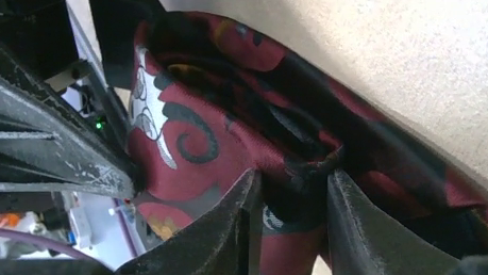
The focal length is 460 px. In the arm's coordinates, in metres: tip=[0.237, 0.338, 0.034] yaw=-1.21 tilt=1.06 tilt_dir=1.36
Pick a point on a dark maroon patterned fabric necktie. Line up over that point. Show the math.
Dark maroon patterned fabric necktie: at (202, 111)
Going straight down, the gripper lands at: (349, 158)
Error right in the picture ≈ -0.021 m
Error up in the picture ≈ 0.020 m
Picture right, in the arm's axes = (cos(yaw), sin(yaw)) = (cos(-1.21), sin(-1.21)) = (0.353, -0.936)
Picture up, in the arm's axes = (-sin(yaw), cos(yaw)) = (0.936, 0.353)
Move = error right × picture right + error up × picture up = -0.021 × (0.353, -0.936) + 0.020 × (0.936, 0.353) = (0.011, 0.027) m
Goal = tip + move = (0.237, 0.338) + (0.011, 0.027) = (0.248, 0.365) m
Distance to move = √(0.011² + 0.027²) = 0.029 m
Lined up before the move (within 0.02 m)? 0.029 ≥ 0.02, so no
